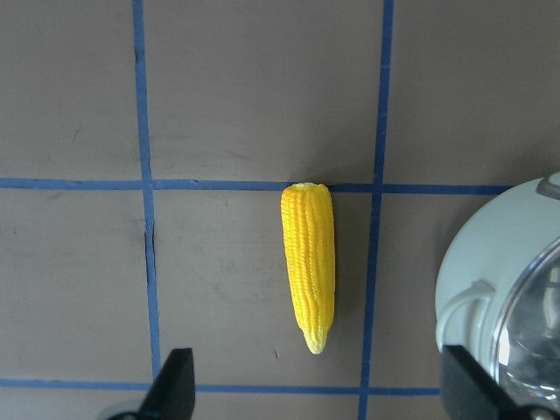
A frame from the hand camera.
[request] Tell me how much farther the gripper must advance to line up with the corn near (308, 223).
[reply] Close to 9.0 inches.
